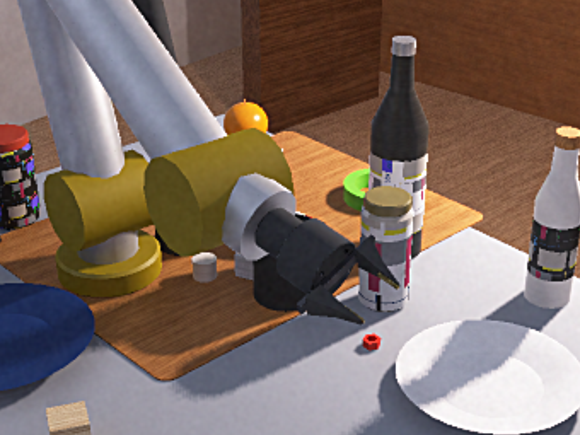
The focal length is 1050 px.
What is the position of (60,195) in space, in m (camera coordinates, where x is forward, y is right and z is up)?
(1.317, -0.282, 0.027)

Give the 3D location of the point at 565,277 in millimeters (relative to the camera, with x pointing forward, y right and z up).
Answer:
(1309, 346, -75)

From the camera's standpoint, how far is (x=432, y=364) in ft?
3.979

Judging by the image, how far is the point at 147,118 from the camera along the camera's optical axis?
1.077 metres

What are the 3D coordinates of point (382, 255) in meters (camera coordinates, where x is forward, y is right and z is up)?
(1.277, 0.113, -0.046)

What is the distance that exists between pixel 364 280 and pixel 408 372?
163mm

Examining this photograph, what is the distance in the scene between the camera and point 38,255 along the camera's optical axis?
4.754 feet

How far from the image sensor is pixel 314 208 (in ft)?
5.133

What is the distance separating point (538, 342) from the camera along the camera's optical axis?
1235 millimetres

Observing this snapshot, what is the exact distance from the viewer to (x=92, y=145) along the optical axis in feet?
4.276

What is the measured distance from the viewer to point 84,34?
1144 mm

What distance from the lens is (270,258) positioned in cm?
129.0

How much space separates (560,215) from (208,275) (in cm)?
45.5

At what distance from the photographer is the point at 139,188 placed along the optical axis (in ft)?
4.365
